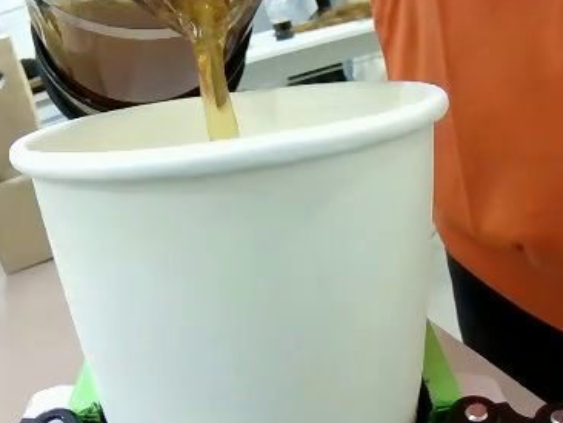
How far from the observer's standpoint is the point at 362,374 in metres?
0.09

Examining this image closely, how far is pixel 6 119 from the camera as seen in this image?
55.0 cm

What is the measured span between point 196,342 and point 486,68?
0.822ft

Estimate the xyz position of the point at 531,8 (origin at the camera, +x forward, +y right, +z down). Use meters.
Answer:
(0.243, 0.123, -0.097)

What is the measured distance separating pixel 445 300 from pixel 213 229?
189.0 cm

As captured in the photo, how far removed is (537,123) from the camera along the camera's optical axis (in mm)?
266

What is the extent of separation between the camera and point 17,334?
1.333 ft

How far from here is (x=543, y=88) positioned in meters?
0.26

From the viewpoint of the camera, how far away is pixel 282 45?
1672 millimetres

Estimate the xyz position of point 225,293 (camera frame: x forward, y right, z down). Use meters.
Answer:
(0.075, -0.007, 0.011)

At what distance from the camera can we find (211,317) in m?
0.08

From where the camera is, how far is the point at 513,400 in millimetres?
250

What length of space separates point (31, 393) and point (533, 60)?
35.8 centimetres

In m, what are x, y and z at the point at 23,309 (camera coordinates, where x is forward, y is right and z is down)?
(0.444, -0.221, 0.087)

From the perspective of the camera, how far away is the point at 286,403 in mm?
83
